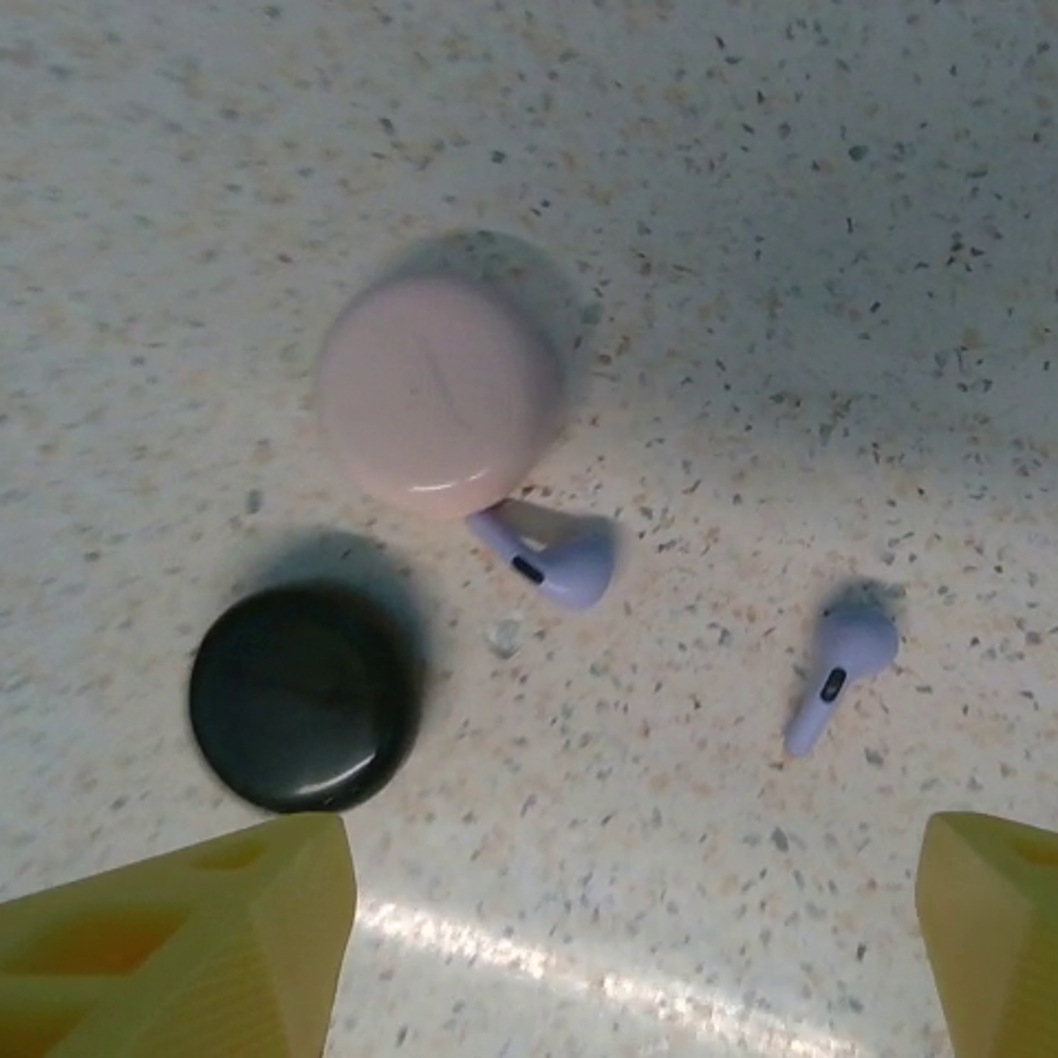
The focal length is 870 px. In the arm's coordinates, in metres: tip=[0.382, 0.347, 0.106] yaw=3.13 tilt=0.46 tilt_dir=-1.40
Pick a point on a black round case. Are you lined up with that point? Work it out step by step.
Black round case: pixel (305, 697)
Where the gripper would land: (670, 699)
Error right in the picture ≈ -0.072 m
Error up in the picture ≈ 0.003 m
Picture right, in the arm's axes = (cos(yaw), sin(yaw)) = (cos(3.13), sin(3.13)) = (-1.000, 0.012)
Picture up, in the arm's axes = (-sin(yaw), cos(yaw)) = (-0.012, -1.000)
Move = error right × picture right + error up × picture up = -0.072 × (-1.000, 0.012) + 0.003 × (-0.012, -1.000) = (0.072, -0.004) m
Target = tip + move = (0.382, 0.347) + (0.072, -0.004) = (0.454, 0.343) m
Length of the move = √(0.072² + (-0.004)²) = 0.072 m
Lined up (within 0.02 m)? 0.072 ≥ 0.02, so no
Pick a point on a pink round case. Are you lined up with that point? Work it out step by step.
Pink round case: pixel (437, 395)
Where the gripper would land: (670, 699)
Error right in the picture ≈ -0.043 m
Error up in the picture ≈ 0.063 m
Picture right, in the arm's axes = (cos(yaw), sin(yaw)) = (cos(3.13), sin(3.13)) = (-1.000, 0.012)
Picture up, in the arm's axes = (-sin(yaw), cos(yaw)) = (-0.012, -1.000)
Move = error right × picture right + error up × picture up = -0.043 × (-1.000, 0.012) + 0.063 × (-0.012, -1.000) = (0.042, -0.064) m
Target = tip + move = (0.382, 0.347) + (0.042, -0.064) = (0.424, 0.283) m
Length of the move = √(0.042² + (-0.064)²) = 0.077 m
Lined up (within 0.02 m)? 0.077 ≥ 0.02, so no
